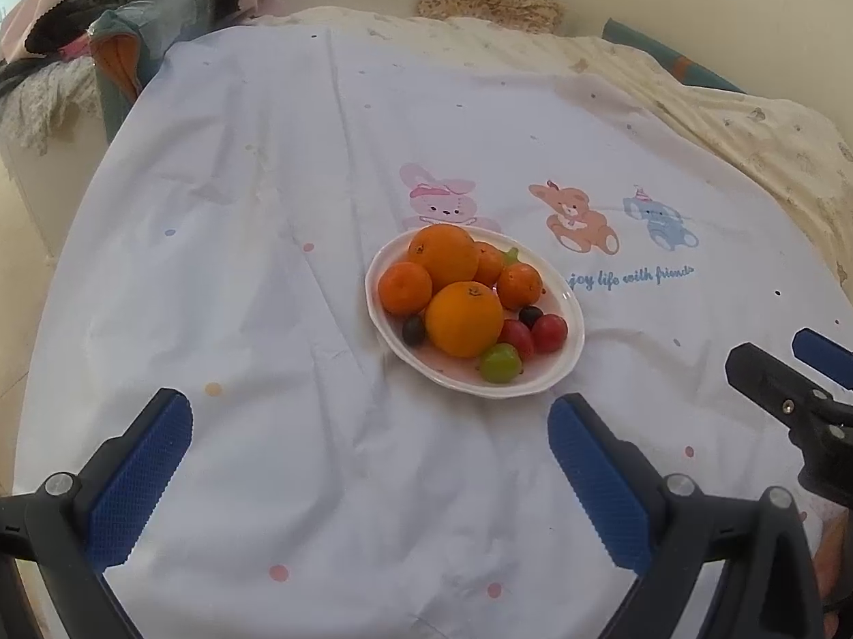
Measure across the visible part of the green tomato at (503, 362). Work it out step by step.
Real size ≈ 3.3 cm
Opposite edges: (482, 377), (518, 353)
Size in the image = √((518 - 482)² + (377 - 353)²) = 43 px
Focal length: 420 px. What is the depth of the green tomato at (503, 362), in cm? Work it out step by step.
Depth = focal length × real size / size in the image = 420 × 3.3 / 43 = 32.2 cm
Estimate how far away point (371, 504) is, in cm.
22.7
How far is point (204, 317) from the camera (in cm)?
29.6
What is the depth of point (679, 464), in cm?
24.4
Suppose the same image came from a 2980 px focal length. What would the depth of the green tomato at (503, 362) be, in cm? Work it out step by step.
Depth = focal length × real size / size in the image = 2980 × 3.3 / 43 = 228.7 cm
